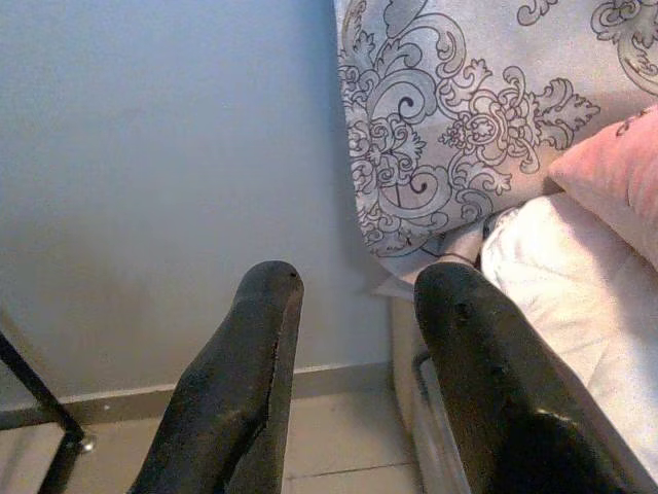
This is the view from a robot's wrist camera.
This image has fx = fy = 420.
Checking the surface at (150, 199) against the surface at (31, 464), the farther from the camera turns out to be the surface at (31, 464).
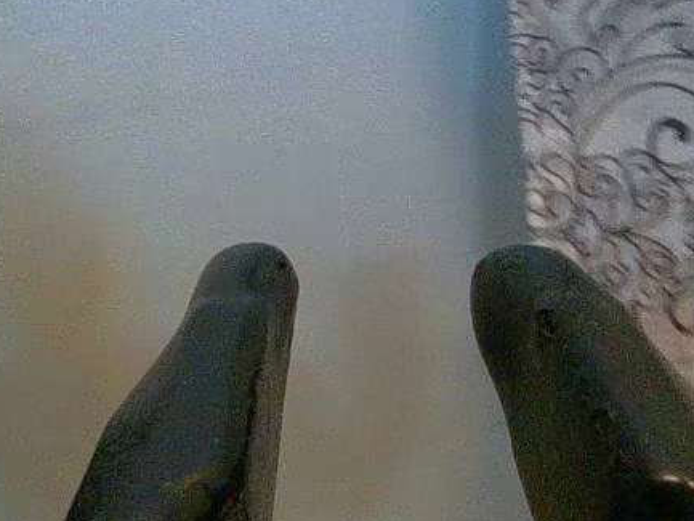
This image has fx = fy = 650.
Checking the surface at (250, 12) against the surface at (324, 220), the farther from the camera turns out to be the surface at (324, 220).
